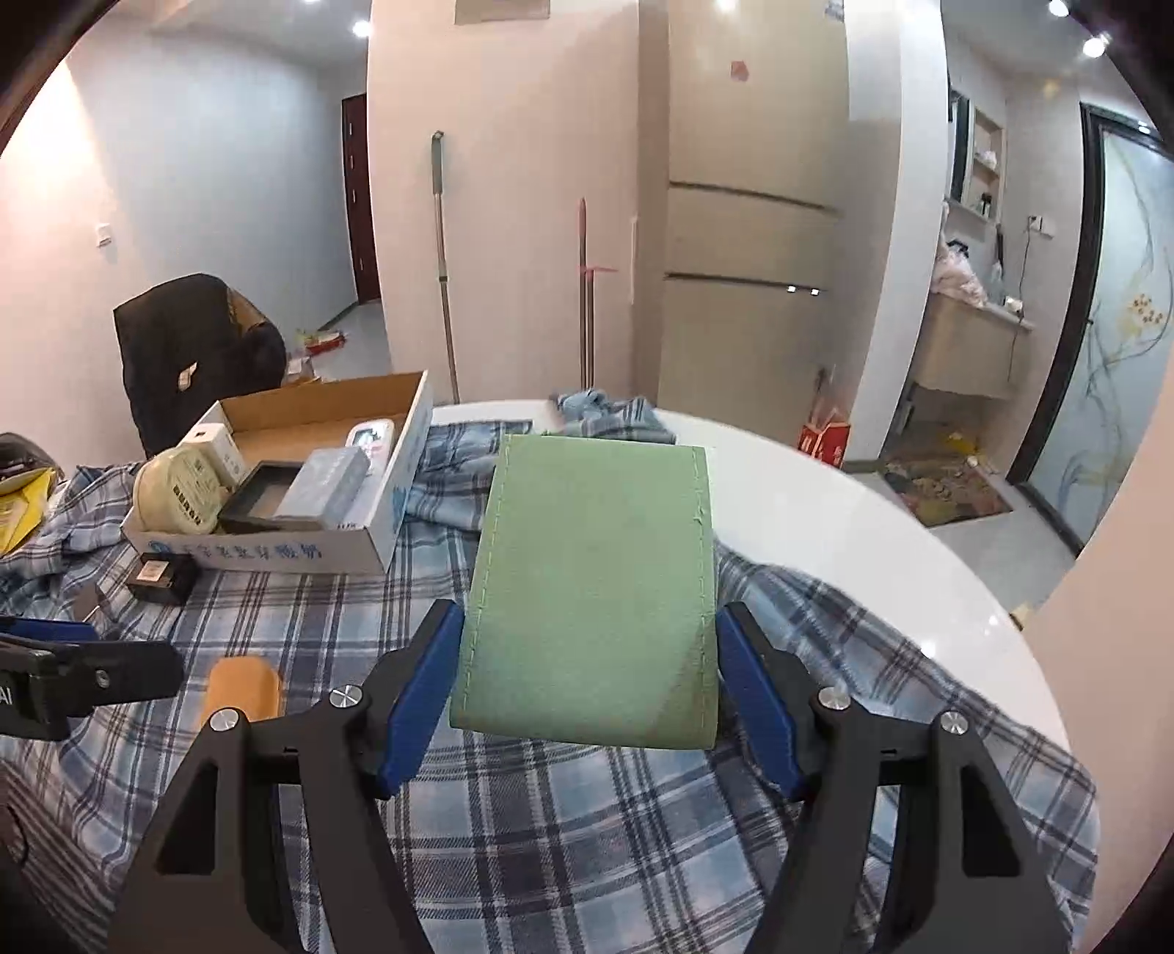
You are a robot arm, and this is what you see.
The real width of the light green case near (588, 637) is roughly 6.8cm.
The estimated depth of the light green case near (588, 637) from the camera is 11.5cm.
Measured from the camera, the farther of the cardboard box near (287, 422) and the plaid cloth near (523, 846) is the cardboard box.
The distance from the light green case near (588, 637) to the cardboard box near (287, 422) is 39.0cm.
